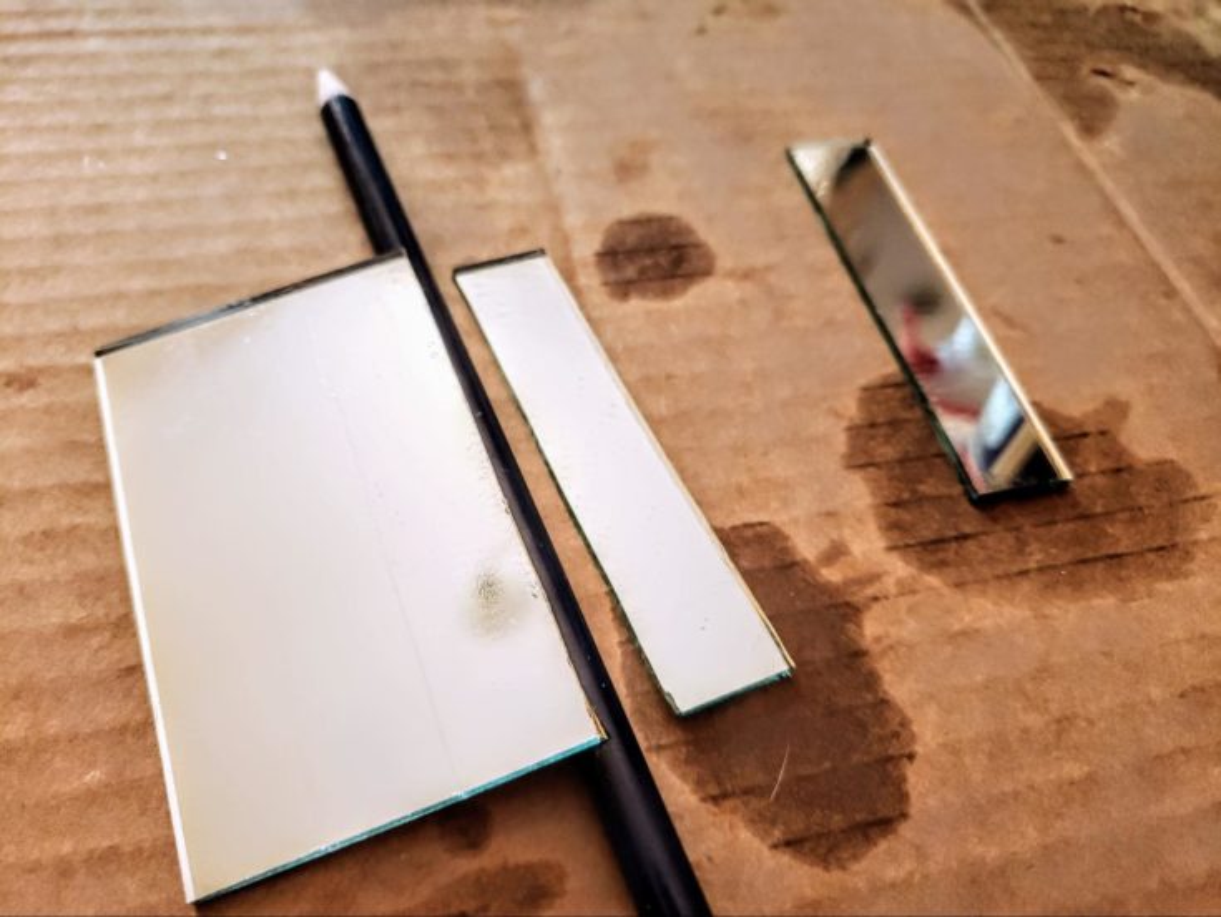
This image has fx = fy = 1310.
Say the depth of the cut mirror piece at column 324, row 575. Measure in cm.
Depth: 19.7 cm.

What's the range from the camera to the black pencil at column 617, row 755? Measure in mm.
188 mm.

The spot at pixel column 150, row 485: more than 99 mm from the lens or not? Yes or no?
yes

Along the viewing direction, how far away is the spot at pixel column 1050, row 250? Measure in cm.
Approximately 25.3 cm.

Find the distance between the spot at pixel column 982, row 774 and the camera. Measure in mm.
It's roughly 196 mm from the lens.

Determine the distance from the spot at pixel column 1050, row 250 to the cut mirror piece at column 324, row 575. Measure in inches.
I'd say 5.9 in.

